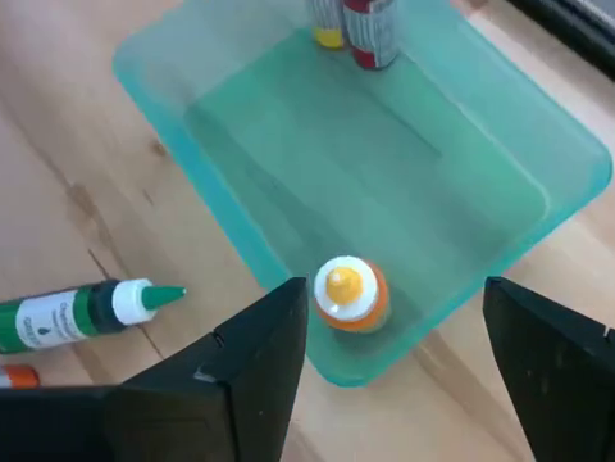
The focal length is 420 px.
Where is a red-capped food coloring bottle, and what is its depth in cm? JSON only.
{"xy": [381, 55], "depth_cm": 29.8}
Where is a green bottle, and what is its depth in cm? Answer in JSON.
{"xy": [44, 321], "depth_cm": 25.2}
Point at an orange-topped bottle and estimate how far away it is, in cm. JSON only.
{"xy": [349, 281], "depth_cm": 17.3}
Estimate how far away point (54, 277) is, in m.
0.295
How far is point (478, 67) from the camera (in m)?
0.308
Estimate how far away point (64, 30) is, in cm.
35.3
